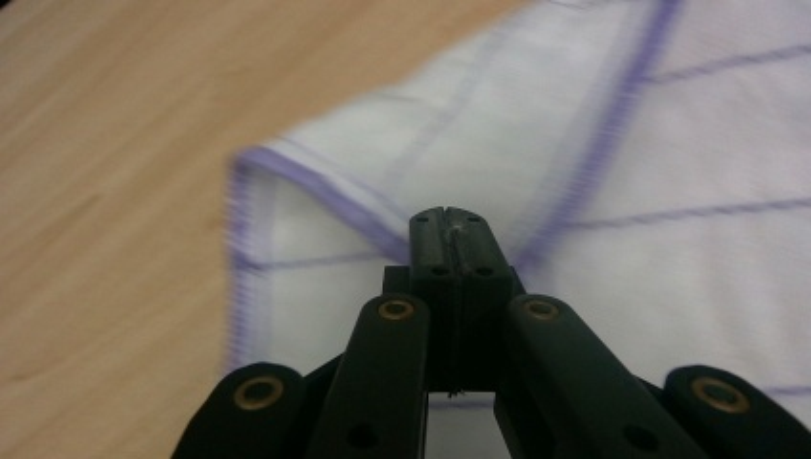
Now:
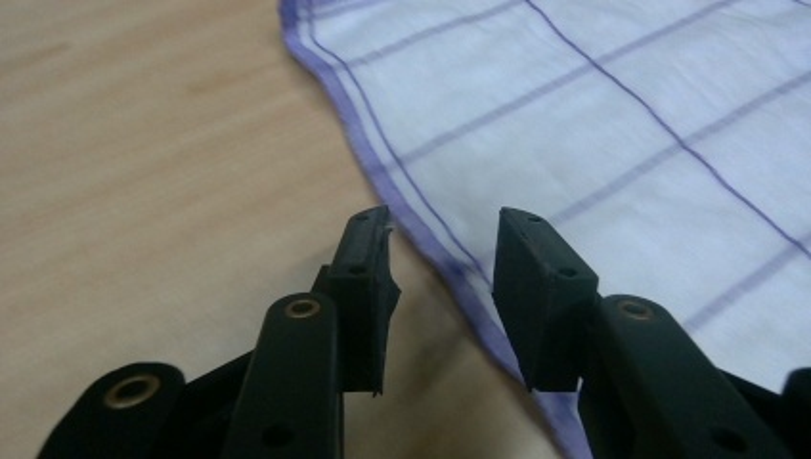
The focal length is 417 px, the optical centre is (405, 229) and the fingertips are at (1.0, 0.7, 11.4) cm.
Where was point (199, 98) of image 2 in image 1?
[216, 231]
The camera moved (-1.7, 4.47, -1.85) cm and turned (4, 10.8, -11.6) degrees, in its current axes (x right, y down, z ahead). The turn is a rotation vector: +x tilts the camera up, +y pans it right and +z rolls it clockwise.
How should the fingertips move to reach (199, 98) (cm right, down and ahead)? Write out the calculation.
In image 1: (216, 231)
Lens distortion: small
Without the rotation = (216, 231) rotated by (-4, -10.8, 11.6) degrees = (113, 211)
Shift in y = 211 − 98 = 113 px
Pixels from centre = 211 − 229 = -18 px
Depth = (focal length × move down − pixels from centre × move ahead) / shift = (417 × 4.47 − (-18) × (-1.85)) / 113 = (1863.99 − 33.3) / 113 = 1830.69 / 113 = 16.2 cm
Right of the camera = (x − centre x) × depth / focal length = (199 − 405) × 16.2 / 417 = -8.0 cm
Down from the camera = (y − centre y) × depth / focal length = (98 − 229) × 16.2 / 417 = -5.1 cm
Offset = (right, down, depth) − fingertips = (-8.0, -5.1, 16.2) − (1.0, 0.7, 11.4) = (-9.0, -5.8, 4.8) cm
Would closing now pinch that exact spot? no
